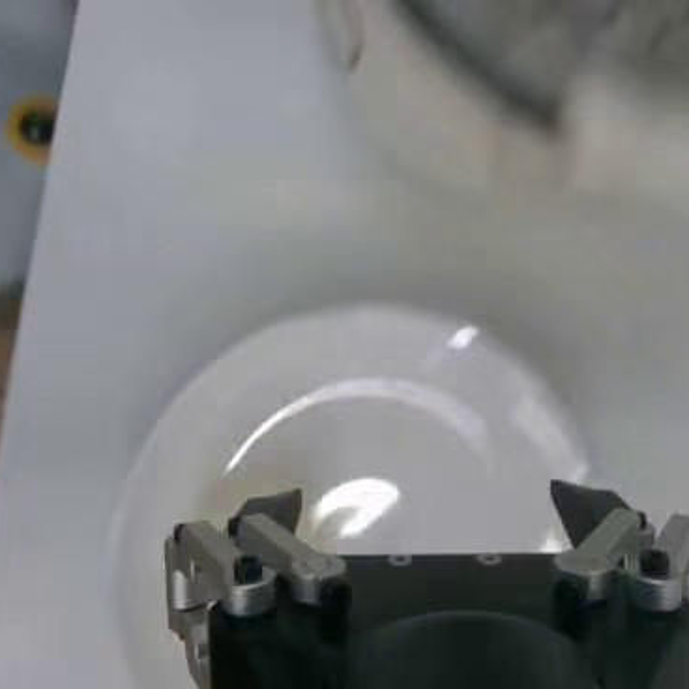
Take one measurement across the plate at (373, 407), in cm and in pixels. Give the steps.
Actual size ≈ 29.1 cm
Edges: (110, 552), (546, 387)
Size in the image = sqrt((546 - 110)^2 + (552 - 387)^2) = 466 px
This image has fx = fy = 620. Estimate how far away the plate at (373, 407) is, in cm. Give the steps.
Distance = focal length * actual size / size in the image = 620 * 29.1 / 466 = 38.7 cm
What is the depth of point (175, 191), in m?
0.389
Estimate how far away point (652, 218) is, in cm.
46.9
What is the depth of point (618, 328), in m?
0.461
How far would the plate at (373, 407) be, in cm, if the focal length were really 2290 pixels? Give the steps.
Distance = focal length * actual size / size in the image = 2290 * 29.1 / 466 = 143.0 cm
